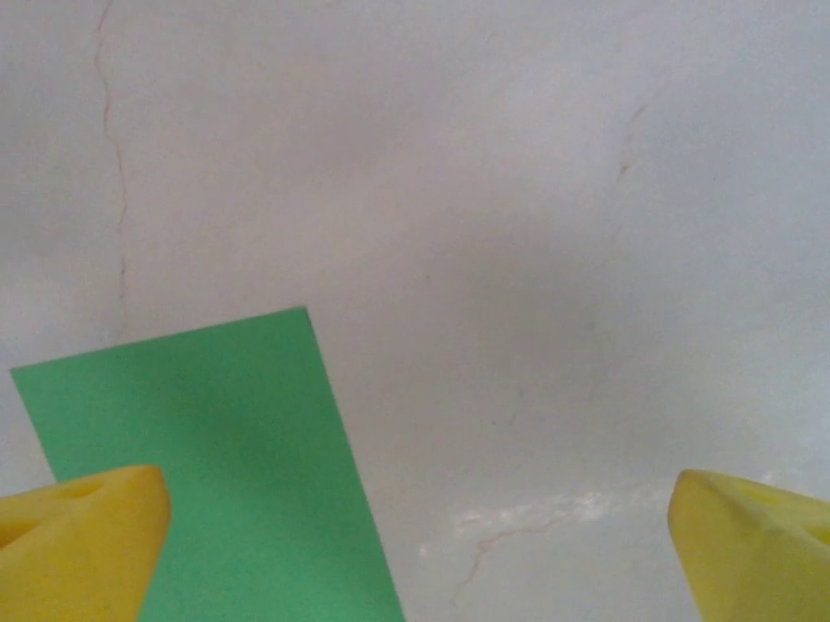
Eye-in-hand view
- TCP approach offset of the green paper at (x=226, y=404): 8.6 cm
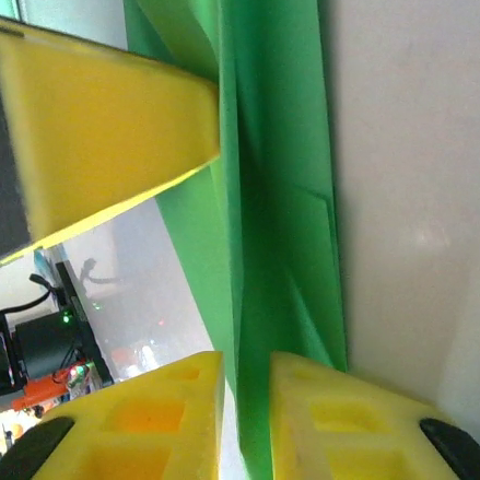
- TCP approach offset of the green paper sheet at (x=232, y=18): 2.2 cm
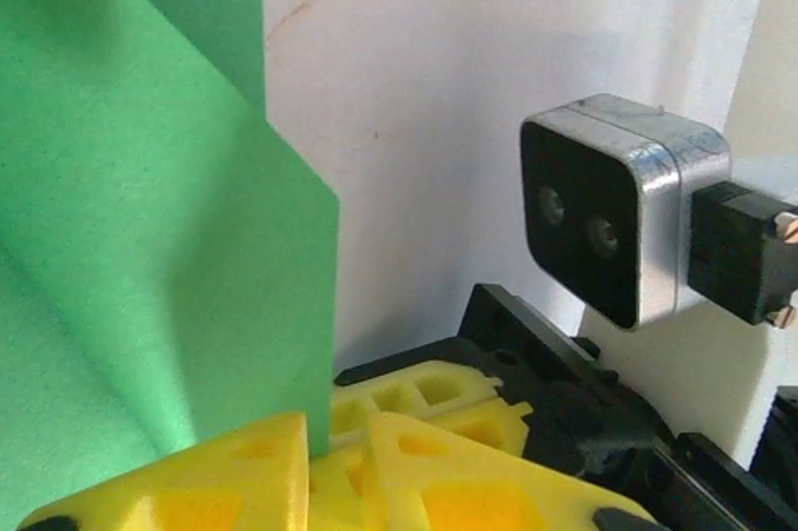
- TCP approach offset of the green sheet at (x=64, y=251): 1.2 cm
